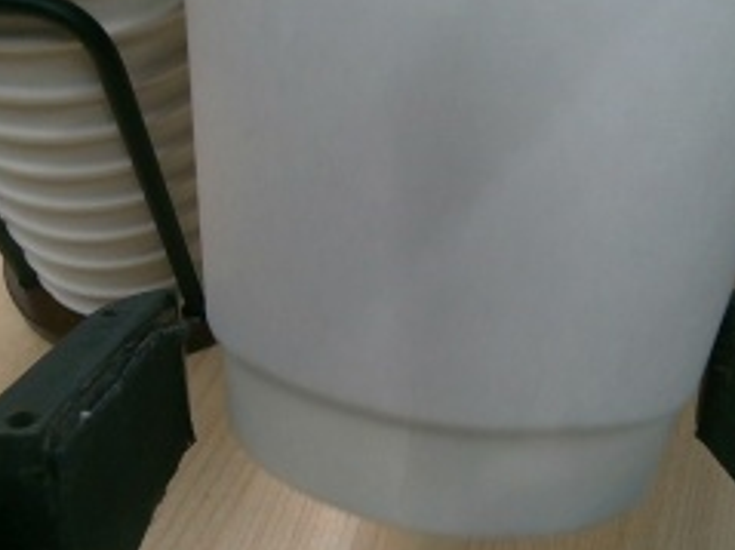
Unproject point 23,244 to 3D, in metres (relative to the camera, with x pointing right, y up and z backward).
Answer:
(-0.111, 0.010, -0.216)

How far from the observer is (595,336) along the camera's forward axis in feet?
0.259

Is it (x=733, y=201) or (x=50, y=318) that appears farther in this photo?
(x=50, y=318)

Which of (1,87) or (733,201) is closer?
(733,201)

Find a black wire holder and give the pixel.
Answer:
(133,127)

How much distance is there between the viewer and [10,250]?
0.227 m

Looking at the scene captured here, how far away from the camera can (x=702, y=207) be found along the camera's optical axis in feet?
0.253

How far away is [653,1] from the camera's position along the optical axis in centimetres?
5.4

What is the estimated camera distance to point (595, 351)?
80 millimetres

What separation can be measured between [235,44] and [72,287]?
0.594 feet

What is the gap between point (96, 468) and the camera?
7.3 cm

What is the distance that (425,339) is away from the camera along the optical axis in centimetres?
7.9

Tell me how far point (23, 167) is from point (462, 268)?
16.1 cm

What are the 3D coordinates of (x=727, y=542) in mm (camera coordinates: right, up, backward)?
(104, -77, -189)

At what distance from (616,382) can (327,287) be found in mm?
38

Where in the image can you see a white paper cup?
[493, 213]

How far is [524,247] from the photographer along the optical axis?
6.1cm

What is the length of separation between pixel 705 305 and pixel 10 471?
74 mm

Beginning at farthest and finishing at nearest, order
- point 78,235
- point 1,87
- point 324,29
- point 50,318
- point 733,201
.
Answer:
point 50,318, point 78,235, point 1,87, point 733,201, point 324,29
